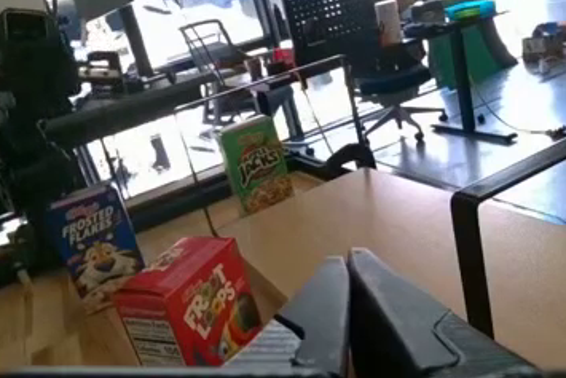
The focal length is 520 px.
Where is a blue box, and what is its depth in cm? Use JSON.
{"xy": [88, 219], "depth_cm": 53.6}
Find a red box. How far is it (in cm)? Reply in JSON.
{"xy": [184, 302], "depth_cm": 29.4}
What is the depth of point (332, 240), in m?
0.468
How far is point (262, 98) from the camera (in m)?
2.898
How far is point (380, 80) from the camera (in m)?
3.086
